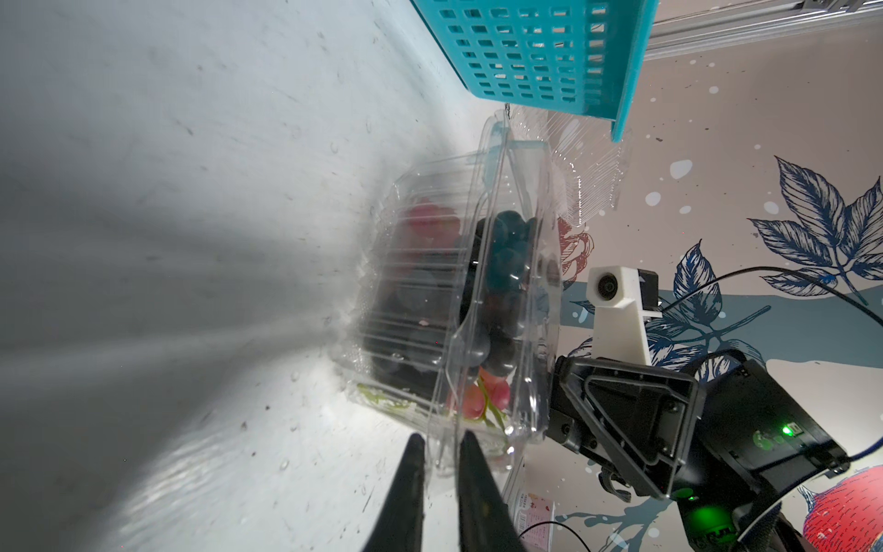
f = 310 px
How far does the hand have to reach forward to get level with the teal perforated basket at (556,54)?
Measured along the approach axis, the fingertips are short of the teal perforated basket at (556,54) by 12.7 cm.
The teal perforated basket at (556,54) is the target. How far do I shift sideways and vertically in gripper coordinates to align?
Aligning the claw with the teal perforated basket at (556,54) in the end effector's frame takes 6.0 cm right and 10.9 cm up.
